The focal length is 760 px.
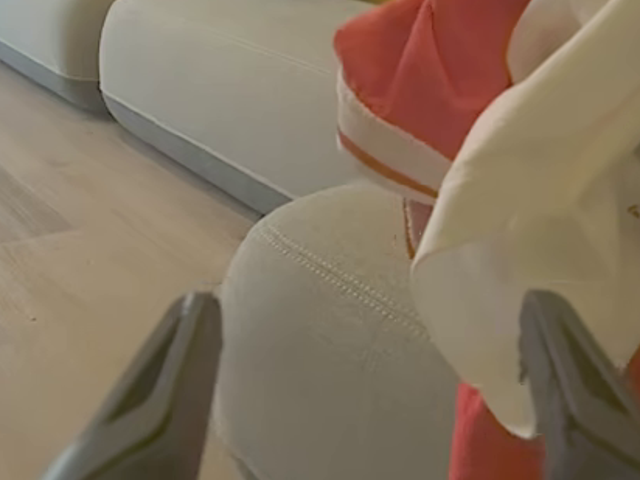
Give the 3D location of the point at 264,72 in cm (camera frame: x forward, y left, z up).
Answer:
(125.4, 9.0, 27.4)

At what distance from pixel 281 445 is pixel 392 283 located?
0.19m

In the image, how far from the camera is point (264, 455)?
26.68 inches

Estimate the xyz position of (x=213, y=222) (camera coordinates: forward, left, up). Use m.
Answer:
(1.398, 0.191, 0.031)

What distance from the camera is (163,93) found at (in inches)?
59.38

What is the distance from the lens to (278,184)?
127.4 cm

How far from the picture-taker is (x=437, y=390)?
1.655ft

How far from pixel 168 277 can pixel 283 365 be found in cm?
61.3

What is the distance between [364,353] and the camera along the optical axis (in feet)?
1.83

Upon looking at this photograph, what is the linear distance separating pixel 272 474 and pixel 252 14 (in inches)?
37.95

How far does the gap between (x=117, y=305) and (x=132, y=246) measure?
183 millimetres

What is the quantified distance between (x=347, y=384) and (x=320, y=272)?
90 mm

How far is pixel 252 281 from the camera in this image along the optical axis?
0.66 metres

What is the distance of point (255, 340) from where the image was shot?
2.167ft

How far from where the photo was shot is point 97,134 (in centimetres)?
177.1

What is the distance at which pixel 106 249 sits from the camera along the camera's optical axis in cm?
127.4

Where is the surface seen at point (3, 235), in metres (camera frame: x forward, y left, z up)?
(1.302, 0.518, 0.008)
